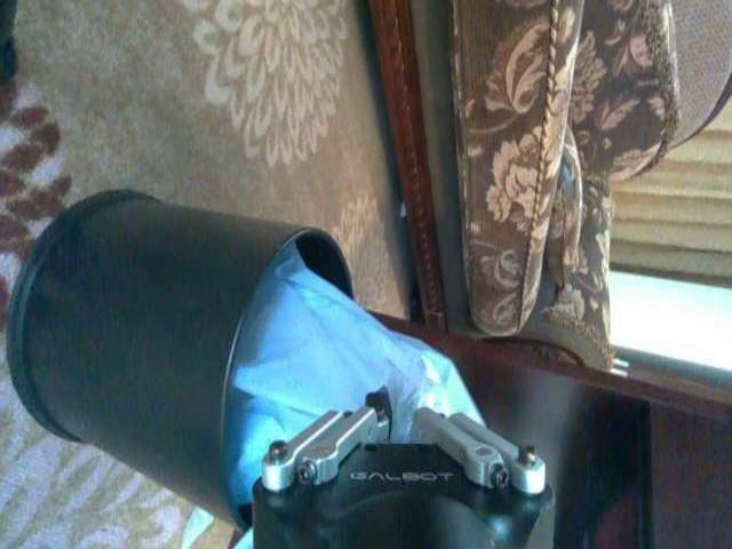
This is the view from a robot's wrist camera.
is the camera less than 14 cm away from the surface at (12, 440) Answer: no
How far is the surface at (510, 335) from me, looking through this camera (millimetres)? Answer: 1322 mm
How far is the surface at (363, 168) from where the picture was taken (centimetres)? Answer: 98.3 cm
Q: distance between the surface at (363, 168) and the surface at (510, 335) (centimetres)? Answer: 72.0 cm
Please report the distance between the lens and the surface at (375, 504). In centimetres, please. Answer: 11.5 cm
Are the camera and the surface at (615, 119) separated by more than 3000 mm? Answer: no
